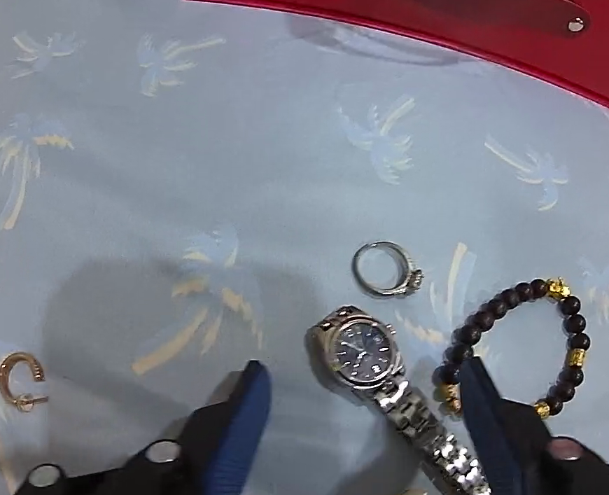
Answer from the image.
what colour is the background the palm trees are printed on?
It's a pale greyish blue.
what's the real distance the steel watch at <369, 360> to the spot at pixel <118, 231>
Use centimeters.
roughly 9.6 centimeters
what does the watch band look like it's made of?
It looks like metal links.
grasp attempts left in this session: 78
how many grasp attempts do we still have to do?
78 grasp attempts
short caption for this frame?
Jewellery on a palm-tree print surface
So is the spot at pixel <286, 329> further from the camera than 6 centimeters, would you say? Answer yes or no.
yes
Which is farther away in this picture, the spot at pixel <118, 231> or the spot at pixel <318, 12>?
That's the spot at pixel <318, 12>.
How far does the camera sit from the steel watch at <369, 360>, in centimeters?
Estimated at 13.0 centimeters.
